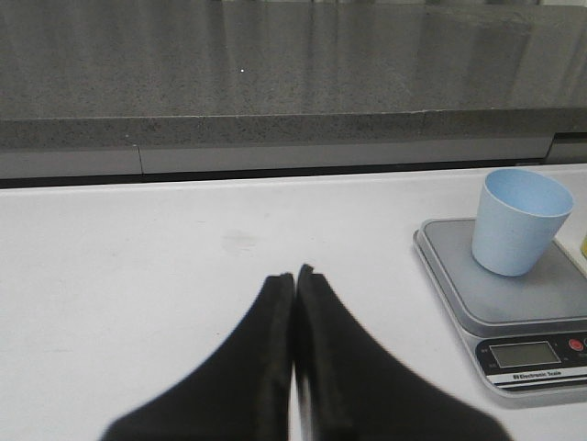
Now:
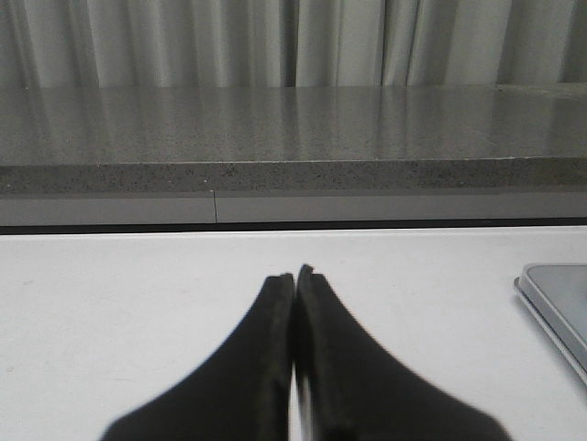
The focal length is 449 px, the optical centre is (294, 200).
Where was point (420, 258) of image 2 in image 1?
[337, 209]
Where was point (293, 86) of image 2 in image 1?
[220, 2]
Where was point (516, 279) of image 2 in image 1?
[416, 233]
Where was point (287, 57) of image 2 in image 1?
out of view
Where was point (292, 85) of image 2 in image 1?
[217, 0]
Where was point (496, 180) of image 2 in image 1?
[409, 132]
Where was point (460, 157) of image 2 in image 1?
[378, 111]
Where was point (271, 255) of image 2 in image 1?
[199, 210]
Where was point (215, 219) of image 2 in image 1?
[141, 169]
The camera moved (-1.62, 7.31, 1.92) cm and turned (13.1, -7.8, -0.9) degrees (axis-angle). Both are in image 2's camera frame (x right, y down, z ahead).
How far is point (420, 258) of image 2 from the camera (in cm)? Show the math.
Match in image 1: (337, 209)
Lens distortion: small
Without the rotation = (337, 209) rotated by (-13.1, 7.8, 0.9) degrees = (402, 317)
Parallax in y = 317 - 258 = 59 px
Pixels from centre = 317 - 200 = 117 px
Depth = (focal length * move down - pixels from centre * move ahead) / parallax = (449 * 7.31 - 117 * 1.92) / 59 = (3282.19 - 224.64) / 59 = 3057.55 / 59 = 51.8 cm
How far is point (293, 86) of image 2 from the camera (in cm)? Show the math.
Match in image 1: (220, 2)
Lens distortion: small
Without the rotation = (220, 2) rotated by (-13.1, 7.8, 0.9) degrees = (287, 116)
Parallax in y = 116 - 86 = 30 px
Pixels from centre = 116 - 200 = -84 px
Depth = (focal length * move down - pixels from centre * move ahead) / parallax = (449 * 7.31 - (-84) * 1.92) / 30 = (3282.19 - (-161.28)) / 30 = 3443.47 / 30 = 114.8 cm
